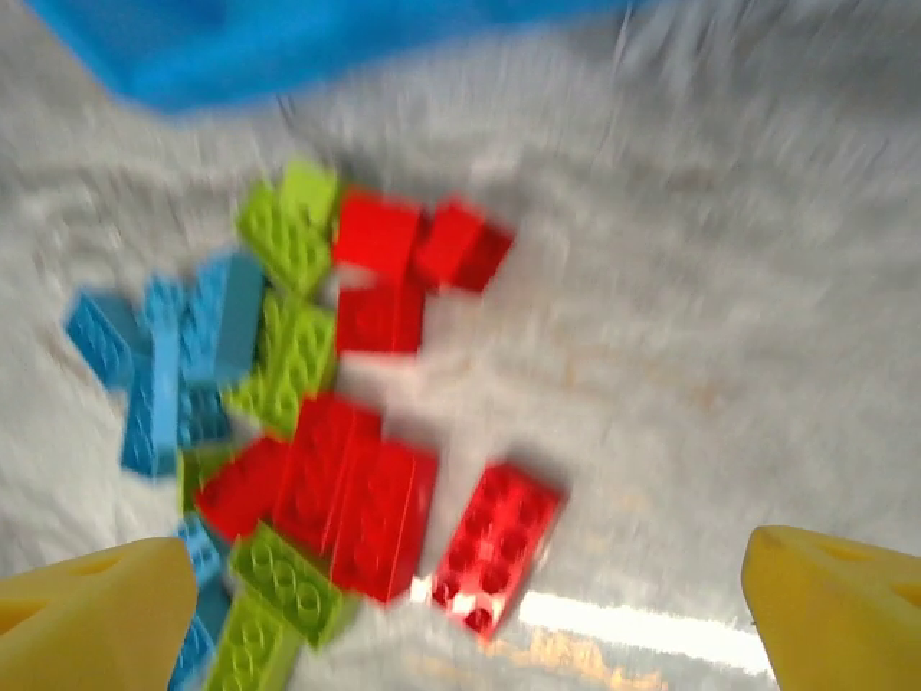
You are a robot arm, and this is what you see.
<question>Which of the light blue lego seen at column 225, row 305 or the small red lego seen at column 462, row 251 could be slid right, as the camera sees it, without getting any closer to the other?</question>
<answer>the small red lego</answer>
<question>Scanning the photo from top to bottom, do you reach the small red lego seen at column 462, row 251 after the lime green brick seen at column 256, row 648?</question>
<answer>no</answer>
<question>Which direction, left or right, must x grow across the image so that the small red lego seen at column 462, row 251 gets a smaller x than the lime green brick seen at column 256, row 648?</question>
<answer>left</answer>
